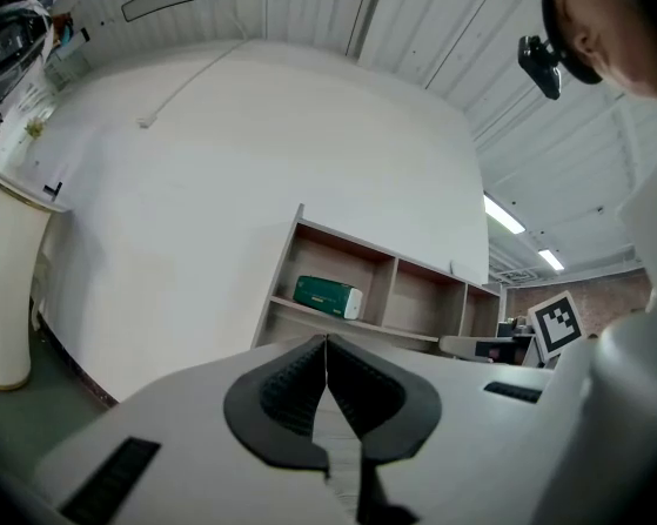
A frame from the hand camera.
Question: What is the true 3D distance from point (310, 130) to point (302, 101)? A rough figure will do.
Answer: 24 centimeters

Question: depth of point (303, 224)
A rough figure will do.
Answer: 46 centimeters

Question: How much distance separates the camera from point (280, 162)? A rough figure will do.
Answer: 62 centimeters

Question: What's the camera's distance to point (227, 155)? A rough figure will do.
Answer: 58 centimeters

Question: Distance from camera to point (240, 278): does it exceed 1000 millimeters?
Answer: No

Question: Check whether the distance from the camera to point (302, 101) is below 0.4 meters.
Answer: No

